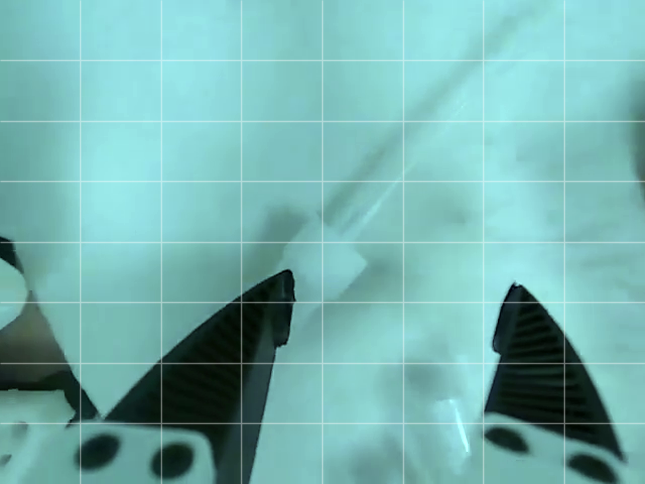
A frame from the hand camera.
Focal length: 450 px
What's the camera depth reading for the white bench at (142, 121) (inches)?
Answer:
About 6.8 inches.
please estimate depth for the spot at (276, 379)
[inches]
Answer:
About 6.2 inches.
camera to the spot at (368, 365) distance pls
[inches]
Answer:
About 6.2 inches.
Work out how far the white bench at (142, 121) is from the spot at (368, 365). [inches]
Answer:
About 4.8 inches.
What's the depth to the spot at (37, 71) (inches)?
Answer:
About 6.9 inches.
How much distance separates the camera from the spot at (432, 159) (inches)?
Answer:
About 6.6 inches.
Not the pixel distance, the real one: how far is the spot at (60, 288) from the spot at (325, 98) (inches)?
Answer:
About 4.7 inches.
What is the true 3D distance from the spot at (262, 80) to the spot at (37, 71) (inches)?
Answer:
About 3.4 inches.
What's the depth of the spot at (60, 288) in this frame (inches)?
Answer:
About 6.5 inches.
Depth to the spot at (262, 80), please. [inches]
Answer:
About 6.9 inches.
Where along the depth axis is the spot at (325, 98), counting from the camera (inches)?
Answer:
About 6.8 inches.
